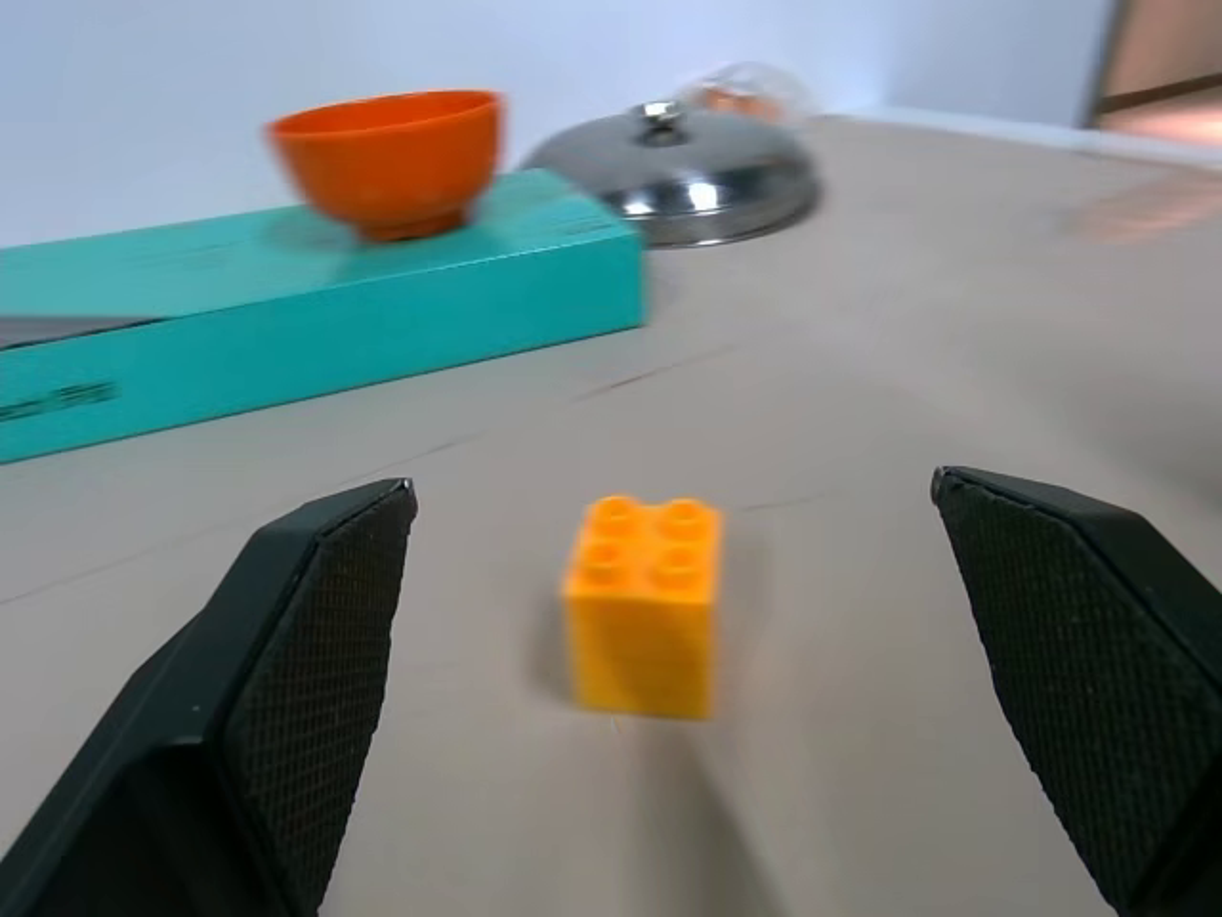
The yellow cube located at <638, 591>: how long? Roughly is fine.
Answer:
2 inches
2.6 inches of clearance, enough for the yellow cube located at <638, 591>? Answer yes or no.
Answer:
Yes
